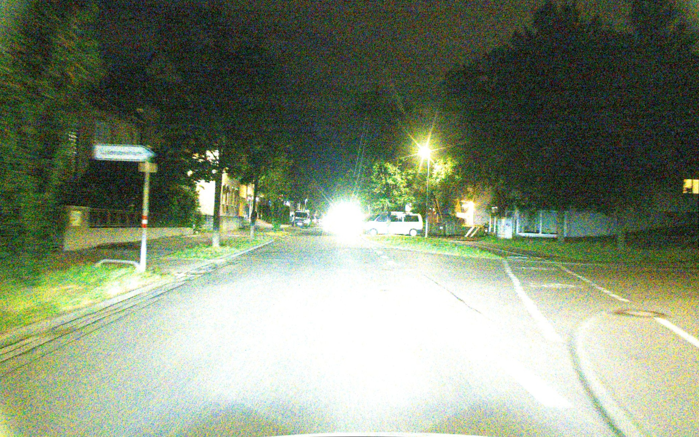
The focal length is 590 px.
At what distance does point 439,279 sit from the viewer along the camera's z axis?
1473cm

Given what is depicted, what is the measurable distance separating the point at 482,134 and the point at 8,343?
3329 centimetres

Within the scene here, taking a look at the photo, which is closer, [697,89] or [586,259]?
[586,259]

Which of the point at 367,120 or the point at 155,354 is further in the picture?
the point at 367,120

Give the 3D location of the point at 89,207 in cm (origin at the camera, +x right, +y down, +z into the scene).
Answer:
(-930, -24, 2053)

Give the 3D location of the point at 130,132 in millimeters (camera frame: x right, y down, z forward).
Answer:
(-13600, -4738, 35596)

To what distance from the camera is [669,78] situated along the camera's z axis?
2486cm

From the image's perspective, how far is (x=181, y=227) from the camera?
32.9 meters

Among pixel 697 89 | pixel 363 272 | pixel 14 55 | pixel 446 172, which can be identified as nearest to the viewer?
pixel 14 55

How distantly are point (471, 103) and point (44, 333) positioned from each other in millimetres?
40235

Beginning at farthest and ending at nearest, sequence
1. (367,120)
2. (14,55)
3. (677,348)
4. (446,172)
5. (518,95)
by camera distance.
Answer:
1. (367,120)
2. (446,172)
3. (518,95)
4. (14,55)
5. (677,348)

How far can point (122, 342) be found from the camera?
703 cm

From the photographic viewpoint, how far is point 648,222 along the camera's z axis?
158 ft

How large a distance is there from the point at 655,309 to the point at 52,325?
9.24 meters

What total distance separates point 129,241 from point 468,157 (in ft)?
83.9

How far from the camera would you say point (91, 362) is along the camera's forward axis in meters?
6.00

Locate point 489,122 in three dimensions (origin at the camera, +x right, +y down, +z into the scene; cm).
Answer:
(856, -563, 3739)

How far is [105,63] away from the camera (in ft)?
32.3

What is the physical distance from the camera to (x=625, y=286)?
13658 millimetres

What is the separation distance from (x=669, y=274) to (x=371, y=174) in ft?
103

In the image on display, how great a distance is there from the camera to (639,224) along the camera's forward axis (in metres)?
48.3

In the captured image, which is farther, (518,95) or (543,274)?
(518,95)

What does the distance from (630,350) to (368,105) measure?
40.7 m
